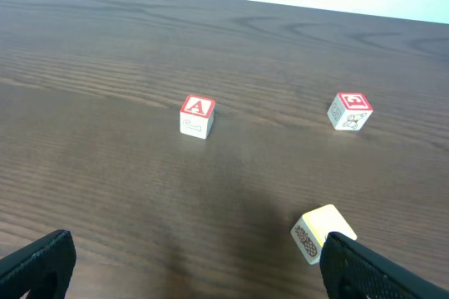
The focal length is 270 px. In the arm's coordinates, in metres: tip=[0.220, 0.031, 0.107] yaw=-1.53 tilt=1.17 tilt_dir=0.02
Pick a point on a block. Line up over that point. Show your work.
Block: pixel (322, 221)
Where the gripper would land: below the image
Error right in the image ~ 0.099 m
Error up in the image ~ 0.053 m
Image right, in the arm's axes = (cos(yaw), sin(yaw)) = (cos(-1.53), sin(-1.53)) = (0.041, -0.999)
Image up, in the arm's axes = (-sin(yaw), cos(yaw)) = (0.999, 0.041)
Move = error right * image right + error up * image up = 0.099 * (0.041, -0.999) + 0.053 * (0.999, 0.041) = (0.057, -0.097) m
Target = tip + move = (0.220, 0.031) + (0.057, -0.097) = (0.277, -0.066) m
Distance to move = sqrt(0.057**2 + (-0.097)**2) = 0.113 m
Lined up to begin with (within 0.02 m)? 0.113 >= 0.02, so no
